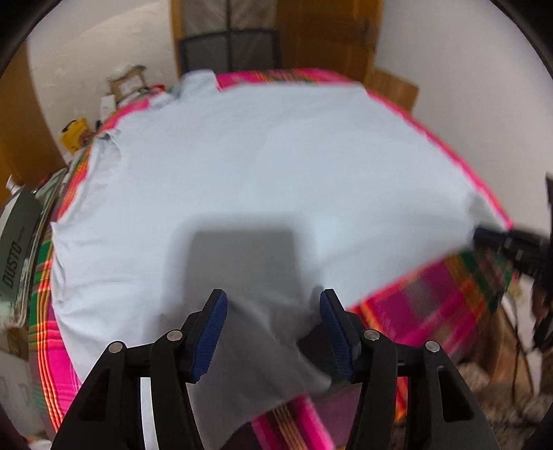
farther item, the spot at x=403, y=391 vs the spot at x=434, y=96:
spot at x=434, y=96
the spot at x=169, y=313 z-depth (mm):
131
the spot at x=260, y=312 depth (from camera) (mm):
135
3D distance between the spot at x=412, y=174 and the spot at x=307, y=193 (mm):
165
